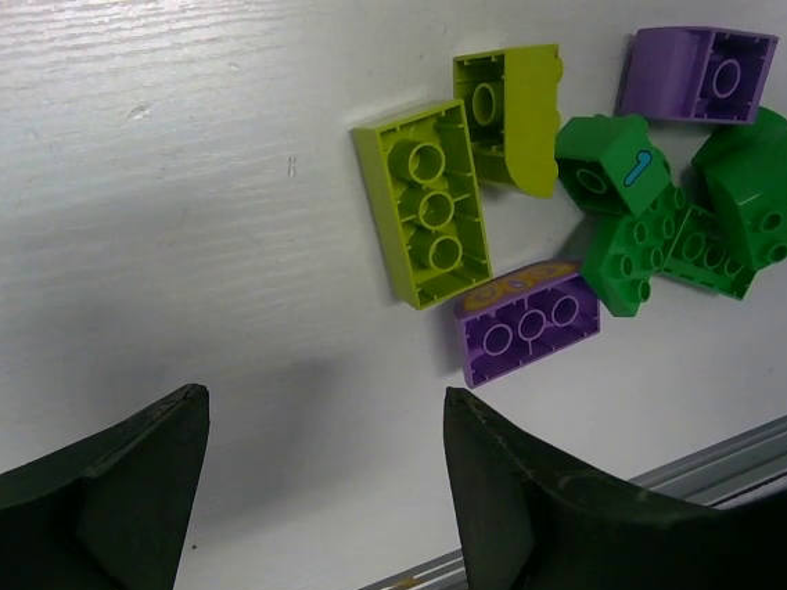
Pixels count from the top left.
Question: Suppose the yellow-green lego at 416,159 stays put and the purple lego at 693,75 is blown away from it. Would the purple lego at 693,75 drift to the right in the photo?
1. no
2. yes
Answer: 2. yes

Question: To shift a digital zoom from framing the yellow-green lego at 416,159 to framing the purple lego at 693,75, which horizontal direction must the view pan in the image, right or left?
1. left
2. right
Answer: 2. right

